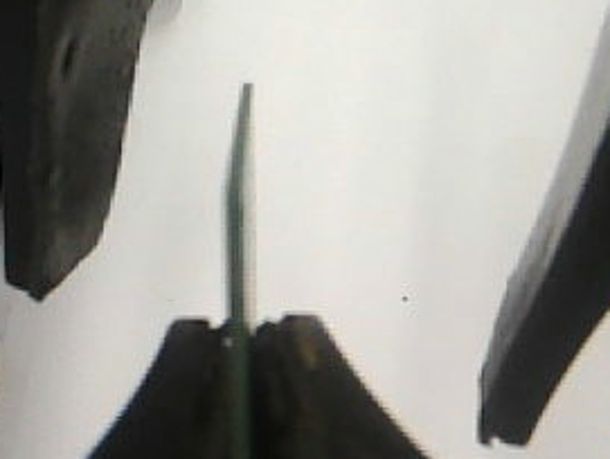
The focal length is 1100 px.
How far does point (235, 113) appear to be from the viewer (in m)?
0.393

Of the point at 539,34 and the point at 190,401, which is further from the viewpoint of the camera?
the point at 539,34

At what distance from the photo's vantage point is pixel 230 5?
1.358ft

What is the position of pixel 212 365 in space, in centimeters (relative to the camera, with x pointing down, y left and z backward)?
(1.4, 0.9, -11.3)

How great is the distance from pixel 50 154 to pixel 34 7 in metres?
0.020

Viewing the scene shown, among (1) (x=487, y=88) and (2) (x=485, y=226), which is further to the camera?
(1) (x=487, y=88)

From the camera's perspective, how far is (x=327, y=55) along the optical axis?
40.9cm

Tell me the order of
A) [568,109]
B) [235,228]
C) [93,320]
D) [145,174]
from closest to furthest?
[235,228] < [93,320] < [145,174] < [568,109]

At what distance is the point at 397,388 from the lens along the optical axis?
1.176 ft

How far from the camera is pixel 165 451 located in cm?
9.4

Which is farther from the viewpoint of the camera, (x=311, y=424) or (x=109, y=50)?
(x=109, y=50)

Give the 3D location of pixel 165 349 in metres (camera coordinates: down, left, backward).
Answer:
(0.013, 0.015, -0.120)

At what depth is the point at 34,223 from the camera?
13.8 centimetres

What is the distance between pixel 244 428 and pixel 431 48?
322 millimetres

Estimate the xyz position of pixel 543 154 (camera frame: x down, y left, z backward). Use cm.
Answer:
(-2.7, -8.5, -40.1)

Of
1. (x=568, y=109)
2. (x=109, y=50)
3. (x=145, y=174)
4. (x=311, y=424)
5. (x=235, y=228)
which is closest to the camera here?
(x=311, y=424)

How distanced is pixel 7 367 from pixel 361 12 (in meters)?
0.186

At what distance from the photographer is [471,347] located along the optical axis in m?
0.367

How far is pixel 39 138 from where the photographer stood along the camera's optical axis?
13.2 cm

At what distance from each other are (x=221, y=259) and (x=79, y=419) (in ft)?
0.227

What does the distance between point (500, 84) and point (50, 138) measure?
0.301 meters

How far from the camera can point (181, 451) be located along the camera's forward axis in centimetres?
9.5

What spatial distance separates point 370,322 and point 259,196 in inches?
2.26
